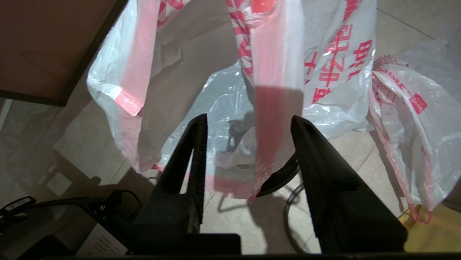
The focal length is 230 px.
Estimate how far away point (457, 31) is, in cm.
63.4
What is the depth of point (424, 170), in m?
0.497
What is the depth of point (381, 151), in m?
0.634
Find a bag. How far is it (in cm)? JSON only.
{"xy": [415, 105], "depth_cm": 44.7}
